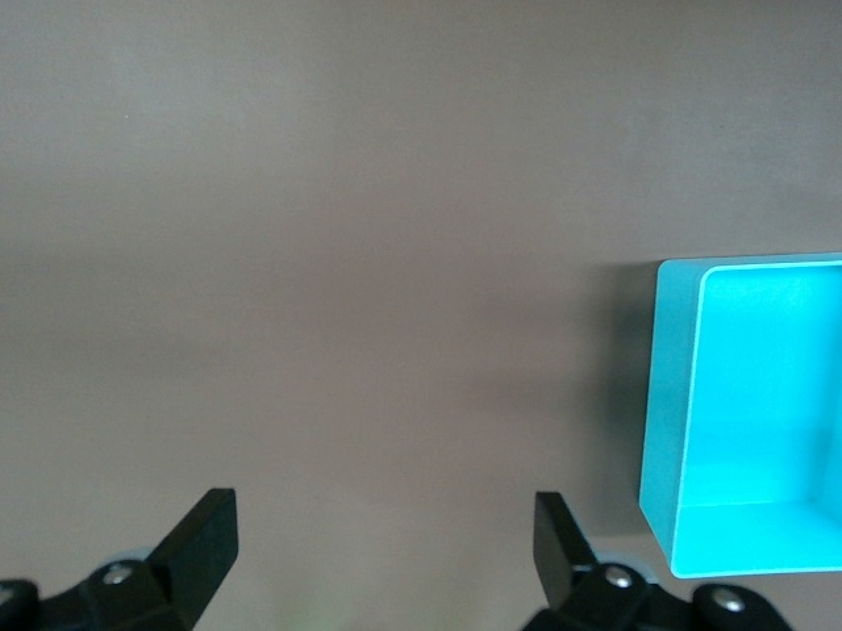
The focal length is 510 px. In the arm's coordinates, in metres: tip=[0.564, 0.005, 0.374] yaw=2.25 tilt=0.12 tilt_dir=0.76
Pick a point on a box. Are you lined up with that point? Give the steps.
Box: at (671, 395)
Spot straight below the gripper: (406, 291)
Error right in the picture ≈ 0.263 m
Error up in the picture ≈ -0.098 m
Picture right, in the arm's axes = (cos(yaw), sin(yaw)) = (cos(2.25), sin(2.25)) = (-0.628, 0.778)
Picture up, in the arm's axes = (-sin(yaw), cos(yaw)) = (-0.778, -0.628)
Move = error right × picture right + error up × picture up = 0.263 × (-0.628, 0.778) + (-0.098) × (-0.778, -0.628) = (-0.089, 0.266) m
New position = tip + move = (0.564, 0.005) + (-0.089, 0.266) = (0.475, 0.271) m
Distance to move = √((-0.089)² + 0.266²) = 0.280 m
Lined up (within 0.02 m)? 0.280 ≥ 0.02, so no
